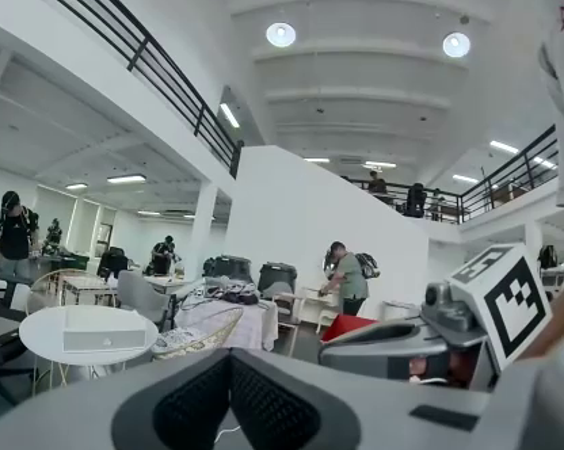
<question>Who is nearer to the camera, the point at 178,279 or the point at 134,77?</question>
<answer>the point at 134,77</answer>
<question>When you look at this picture and think about how far things are from the camera, which would you say is nearer, the point at 324,255 or the point at 115,145?</question>
<answer>the point at 115,145</answer>
<question>Depth order question: does the point at 220,144 come after the point at 370,91 going away from the camera? Return a boolean.</question>
<answer>false</answer>
<question>At what distance from the camera does the point at 76,218 appear?</question>
<answer>405 cm</answer>
<question>What is the Euclidean distance between the point at 370,91 and the point at 115,145?</question>
<answer>635 cm</answer>
